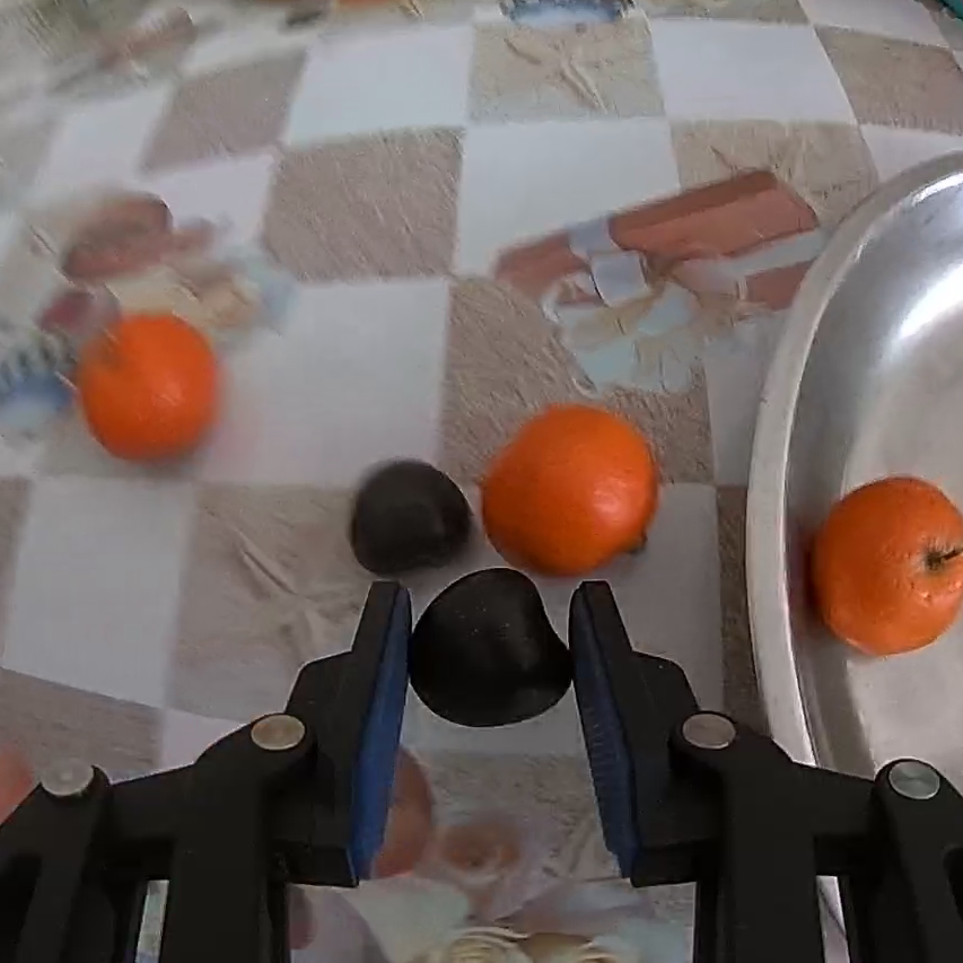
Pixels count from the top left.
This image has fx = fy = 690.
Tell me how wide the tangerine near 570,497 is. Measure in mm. 34 mm
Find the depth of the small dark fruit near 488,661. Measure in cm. 11.1 cm
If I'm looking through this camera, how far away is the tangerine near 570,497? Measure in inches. 5.0 in
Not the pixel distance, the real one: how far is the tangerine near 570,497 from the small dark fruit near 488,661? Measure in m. 0.034 m
